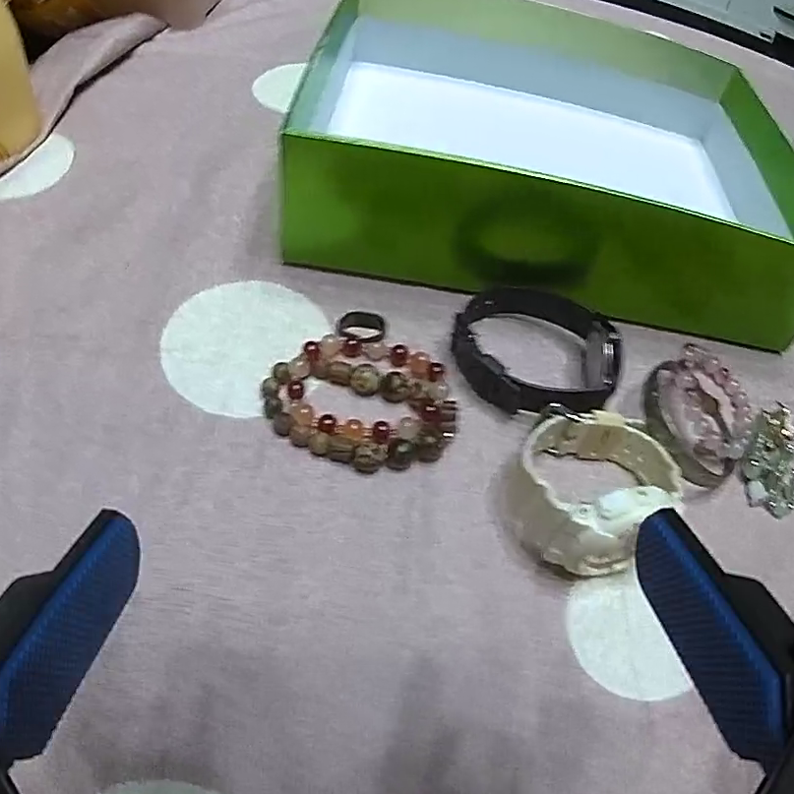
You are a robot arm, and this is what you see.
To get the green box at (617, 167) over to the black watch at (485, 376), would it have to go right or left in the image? left
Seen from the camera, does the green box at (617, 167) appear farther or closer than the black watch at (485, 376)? farther
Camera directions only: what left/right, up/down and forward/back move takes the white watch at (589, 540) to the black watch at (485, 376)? 0.026 m left, 0.050 m up, 0.055 m forward
